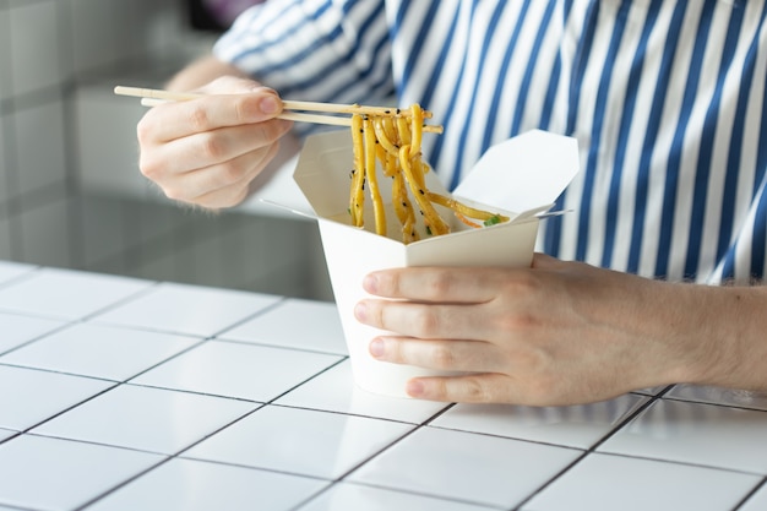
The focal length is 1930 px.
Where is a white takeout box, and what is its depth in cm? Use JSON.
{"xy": [368, 250], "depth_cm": 95.3}
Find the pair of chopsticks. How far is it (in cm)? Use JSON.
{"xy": [288, 108], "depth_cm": 103.6}
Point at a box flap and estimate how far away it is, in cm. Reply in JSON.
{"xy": [522, 172], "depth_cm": 101.4}
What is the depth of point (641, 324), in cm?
95.0
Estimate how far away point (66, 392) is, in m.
0.989
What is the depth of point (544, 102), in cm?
129.0
